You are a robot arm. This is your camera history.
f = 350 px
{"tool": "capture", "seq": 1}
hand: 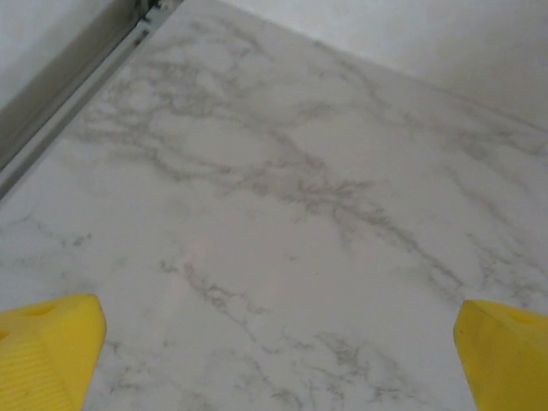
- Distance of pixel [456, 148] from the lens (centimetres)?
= 38.8
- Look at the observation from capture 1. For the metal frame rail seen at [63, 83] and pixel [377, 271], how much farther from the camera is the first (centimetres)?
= 7.5
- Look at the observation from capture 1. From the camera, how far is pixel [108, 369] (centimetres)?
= 25.1
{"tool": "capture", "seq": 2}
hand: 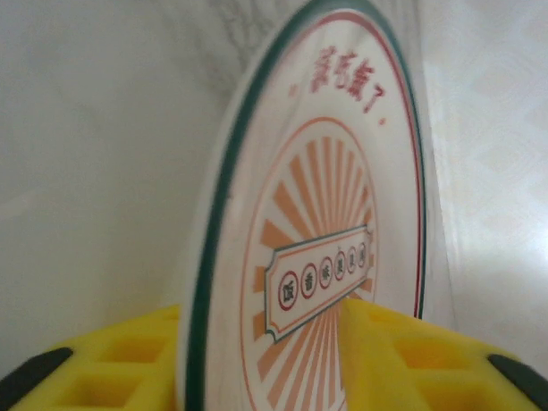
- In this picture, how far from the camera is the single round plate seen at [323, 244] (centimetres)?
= 13.5
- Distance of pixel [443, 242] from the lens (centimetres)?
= 34.9
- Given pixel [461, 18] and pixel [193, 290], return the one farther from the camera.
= pixel [461, 18]
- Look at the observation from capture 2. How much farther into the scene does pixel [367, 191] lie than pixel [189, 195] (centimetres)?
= 6.6
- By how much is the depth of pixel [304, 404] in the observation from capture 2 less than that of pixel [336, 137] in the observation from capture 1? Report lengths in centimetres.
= 25.0
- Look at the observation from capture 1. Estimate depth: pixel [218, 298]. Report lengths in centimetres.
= 28.3
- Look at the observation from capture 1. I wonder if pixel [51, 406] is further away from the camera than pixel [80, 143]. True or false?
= false
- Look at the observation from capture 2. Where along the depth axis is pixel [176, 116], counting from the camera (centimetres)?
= 9.8
